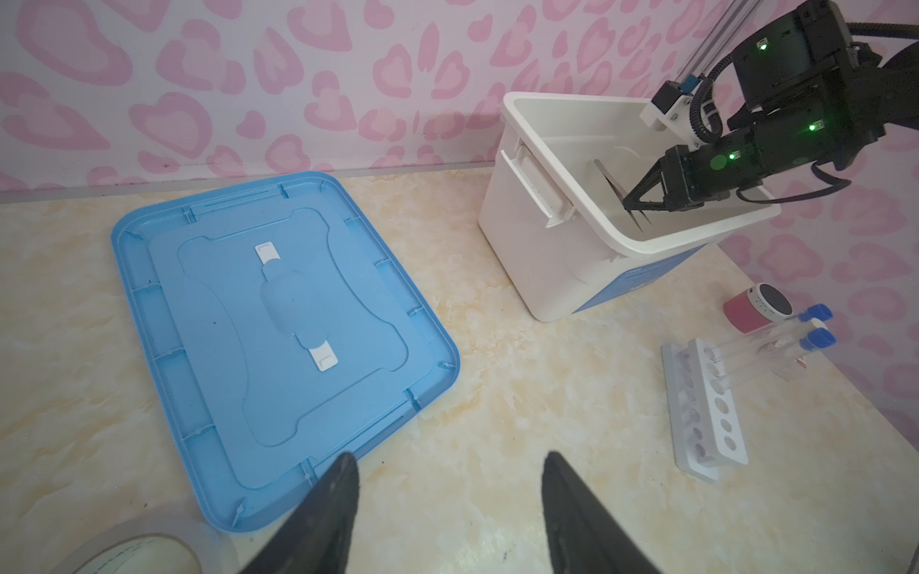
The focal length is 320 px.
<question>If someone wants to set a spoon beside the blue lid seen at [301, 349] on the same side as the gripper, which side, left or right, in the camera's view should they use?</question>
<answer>right</answer>
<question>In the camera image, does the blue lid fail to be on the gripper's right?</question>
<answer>yes</answer>
